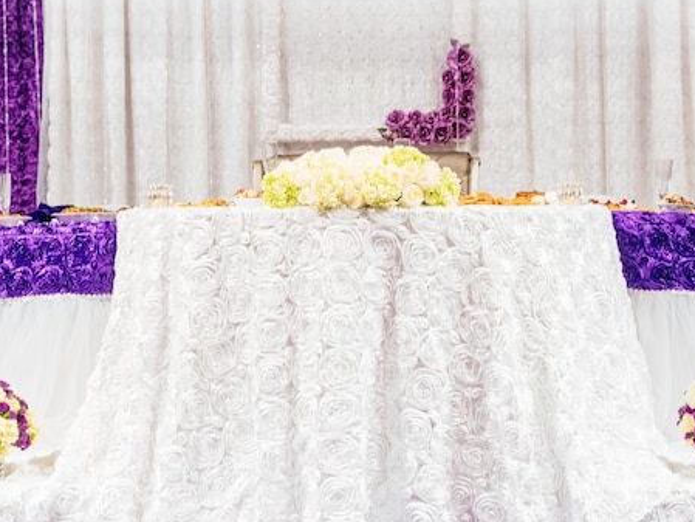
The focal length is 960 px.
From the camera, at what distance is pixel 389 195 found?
2.22 m

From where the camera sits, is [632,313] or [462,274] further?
[632,313]

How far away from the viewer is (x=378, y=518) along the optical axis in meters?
2.21

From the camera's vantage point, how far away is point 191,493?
2.23 metres

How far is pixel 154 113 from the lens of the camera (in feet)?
19.7

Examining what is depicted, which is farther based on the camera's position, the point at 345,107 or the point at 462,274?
the point at 345,107

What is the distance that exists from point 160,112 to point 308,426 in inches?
165

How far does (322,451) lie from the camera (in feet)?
7.08

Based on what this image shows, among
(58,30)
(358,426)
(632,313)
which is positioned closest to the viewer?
(358,426)

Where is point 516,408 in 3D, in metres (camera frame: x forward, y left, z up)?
(2.19, -0.39, -0.34)

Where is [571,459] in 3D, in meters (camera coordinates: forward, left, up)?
(2.21, -0.52, -0.46)

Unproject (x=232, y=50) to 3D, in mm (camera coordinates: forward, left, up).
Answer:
(6074, 718, 1319)

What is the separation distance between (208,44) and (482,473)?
447cm

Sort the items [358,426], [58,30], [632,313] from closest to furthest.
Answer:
[358,426]
[632,313]
[58,30]

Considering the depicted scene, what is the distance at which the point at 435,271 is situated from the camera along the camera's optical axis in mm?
2234

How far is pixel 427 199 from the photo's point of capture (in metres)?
2.36

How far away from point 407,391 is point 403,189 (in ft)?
1.54

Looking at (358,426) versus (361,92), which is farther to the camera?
(361,92)

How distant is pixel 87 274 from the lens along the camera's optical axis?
3.02m

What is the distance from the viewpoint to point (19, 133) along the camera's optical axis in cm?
592

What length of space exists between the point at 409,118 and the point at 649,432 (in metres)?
3.81

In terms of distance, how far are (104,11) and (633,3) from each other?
3.28 m

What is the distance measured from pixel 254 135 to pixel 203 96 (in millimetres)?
394
